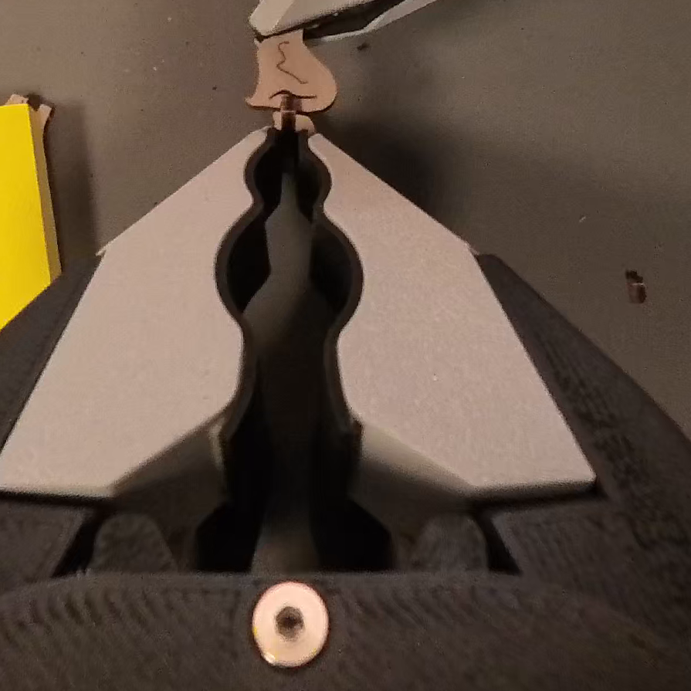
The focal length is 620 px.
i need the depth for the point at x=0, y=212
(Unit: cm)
It's about 12.6 centimetres away.
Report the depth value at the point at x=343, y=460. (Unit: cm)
Approximately 8.0 centimetres.
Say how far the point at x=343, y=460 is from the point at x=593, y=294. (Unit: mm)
About 109 millimetres.
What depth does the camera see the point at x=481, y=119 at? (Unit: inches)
Roughly 6.4 inches.
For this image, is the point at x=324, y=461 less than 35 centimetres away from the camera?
yes
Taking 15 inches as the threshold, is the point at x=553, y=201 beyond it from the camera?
no
